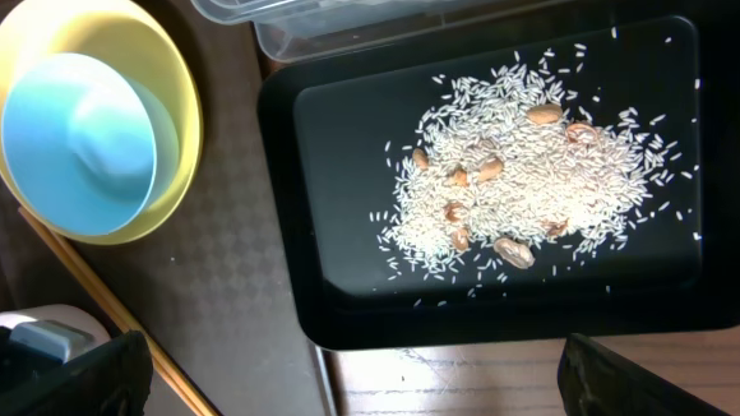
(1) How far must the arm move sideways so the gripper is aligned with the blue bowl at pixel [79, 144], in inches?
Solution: 8.4 in left.
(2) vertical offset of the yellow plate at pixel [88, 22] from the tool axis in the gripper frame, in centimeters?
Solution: 7.7 cm up.
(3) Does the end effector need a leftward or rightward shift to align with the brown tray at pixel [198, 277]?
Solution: Left.
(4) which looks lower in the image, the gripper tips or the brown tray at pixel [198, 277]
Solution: The gripper tips.
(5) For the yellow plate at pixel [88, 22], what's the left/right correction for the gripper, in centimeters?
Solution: 19.3 cm left.
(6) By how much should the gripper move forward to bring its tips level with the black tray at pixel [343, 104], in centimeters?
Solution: 21.7 cm.
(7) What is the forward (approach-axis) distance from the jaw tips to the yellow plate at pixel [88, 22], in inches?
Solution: 10.2 in.
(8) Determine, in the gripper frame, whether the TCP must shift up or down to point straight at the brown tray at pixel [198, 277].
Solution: Down.
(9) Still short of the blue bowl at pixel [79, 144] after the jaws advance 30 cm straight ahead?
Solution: No.
